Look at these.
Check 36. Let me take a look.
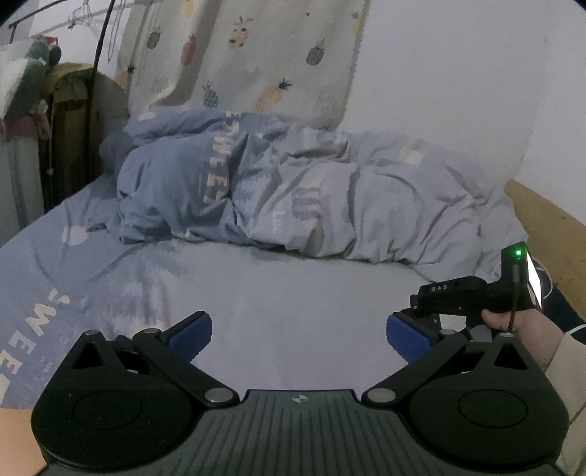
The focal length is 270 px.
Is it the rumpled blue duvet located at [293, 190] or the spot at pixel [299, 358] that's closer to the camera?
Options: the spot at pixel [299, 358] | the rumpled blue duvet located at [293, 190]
the spot at pixel [299, 358]
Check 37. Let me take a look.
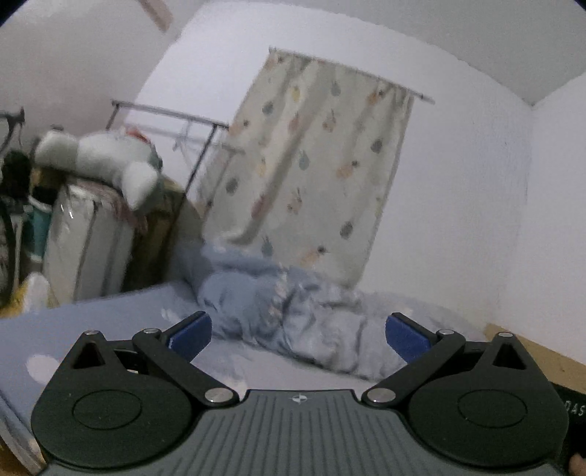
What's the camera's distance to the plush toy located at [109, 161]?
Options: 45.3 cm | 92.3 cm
92.3 cm
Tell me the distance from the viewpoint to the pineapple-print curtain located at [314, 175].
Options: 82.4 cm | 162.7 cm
162.7 cm
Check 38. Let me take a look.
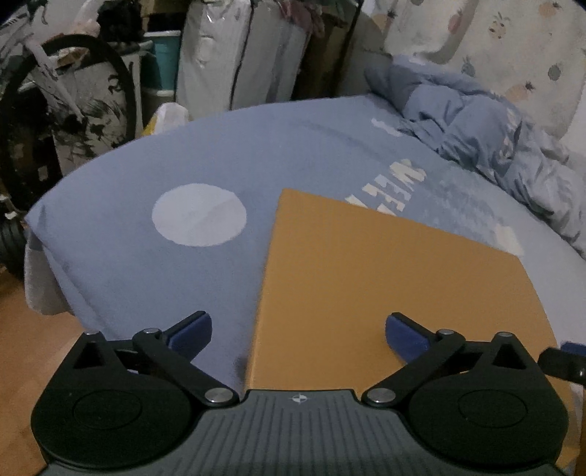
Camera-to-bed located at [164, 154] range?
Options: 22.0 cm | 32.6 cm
32.6 cm
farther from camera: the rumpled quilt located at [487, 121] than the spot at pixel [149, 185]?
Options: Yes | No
Yes
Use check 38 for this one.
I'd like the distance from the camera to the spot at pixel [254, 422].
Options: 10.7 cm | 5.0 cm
5.0 cm
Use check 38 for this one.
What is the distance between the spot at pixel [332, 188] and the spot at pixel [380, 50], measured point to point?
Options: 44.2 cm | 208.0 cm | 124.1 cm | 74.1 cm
124.1 cm
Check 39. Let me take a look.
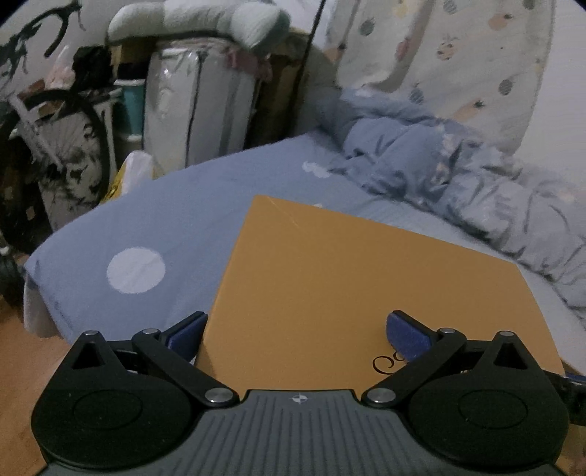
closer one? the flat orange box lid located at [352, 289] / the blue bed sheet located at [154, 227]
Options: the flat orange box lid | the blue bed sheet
the flat orange box lid
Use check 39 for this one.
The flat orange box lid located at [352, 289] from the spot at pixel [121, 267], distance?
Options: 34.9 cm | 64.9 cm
34.9 cm
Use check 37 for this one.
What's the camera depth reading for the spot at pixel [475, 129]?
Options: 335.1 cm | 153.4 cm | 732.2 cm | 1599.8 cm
153.4 cm
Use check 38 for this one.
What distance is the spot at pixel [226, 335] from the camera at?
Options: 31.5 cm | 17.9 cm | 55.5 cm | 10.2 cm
17.9 cm
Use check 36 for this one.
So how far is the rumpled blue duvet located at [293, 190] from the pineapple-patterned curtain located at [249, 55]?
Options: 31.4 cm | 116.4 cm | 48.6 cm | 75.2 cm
75.2 cm
